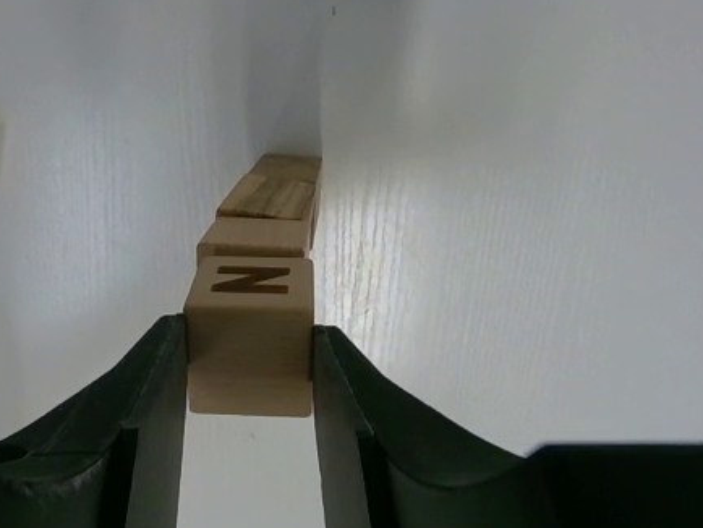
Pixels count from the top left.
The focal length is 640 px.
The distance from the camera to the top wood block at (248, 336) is 14.4 cm.
